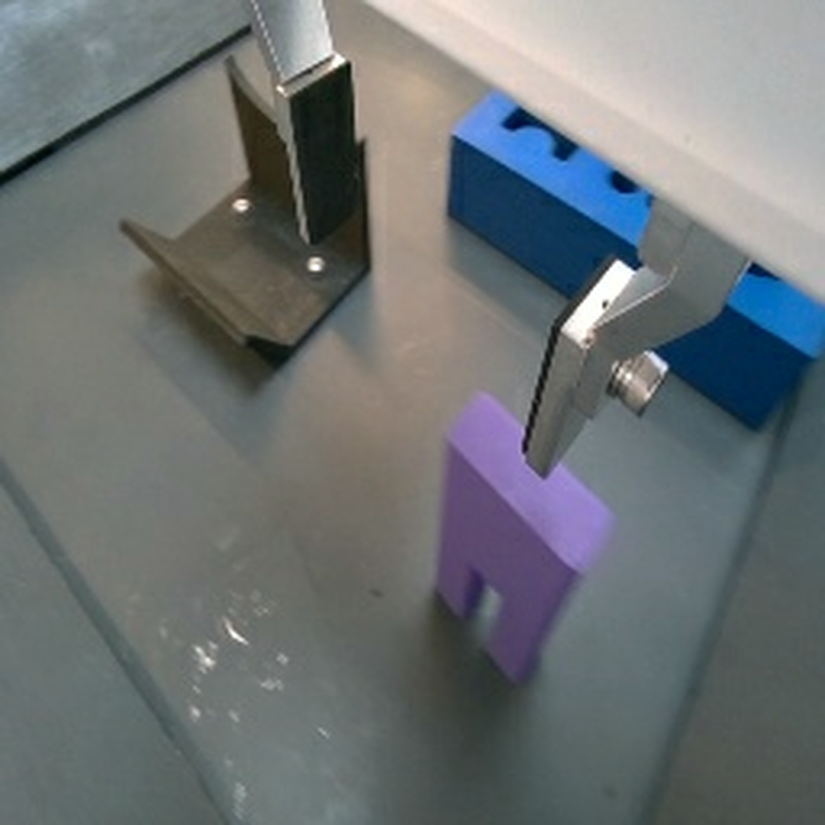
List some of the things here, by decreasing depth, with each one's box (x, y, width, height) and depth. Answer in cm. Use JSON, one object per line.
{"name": "black metal bracket", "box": [122, 58, 249, 303], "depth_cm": 34.0}
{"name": "blue block", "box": [448, 93, 377, 336], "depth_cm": 31.3}
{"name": "purple block", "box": [438, 396, 174, 287], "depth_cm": 16.0}

